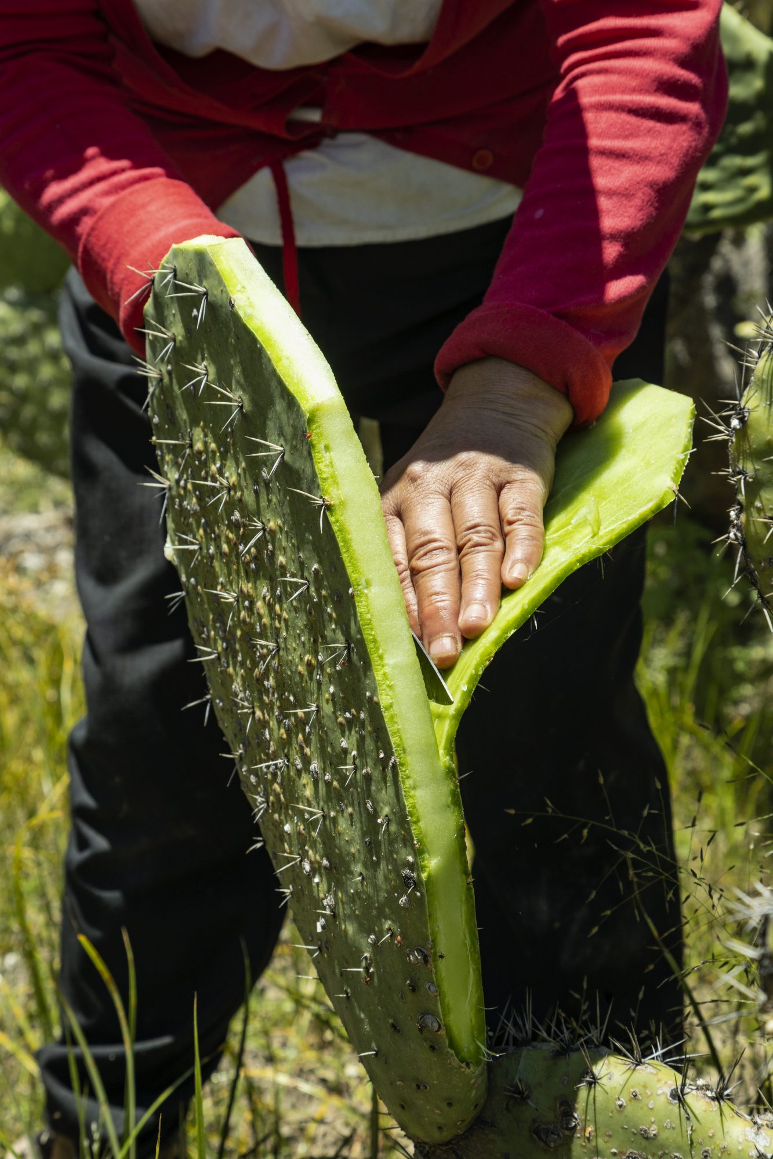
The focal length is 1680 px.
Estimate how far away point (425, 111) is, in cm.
112.7
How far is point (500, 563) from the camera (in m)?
0.852
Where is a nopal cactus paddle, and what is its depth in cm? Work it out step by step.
Pixel: (353, 655)
Opposite edges: (242, 244), (443, 1134)
Size in the image = √((443 − 242)² + (1134 − 244)²) = 912 px
True size ≈ 45.8 cm
Depth = focal length × true size / size in the image = 1680 × 45.8 / 912 = 84.4 cm
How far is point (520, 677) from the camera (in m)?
1.037
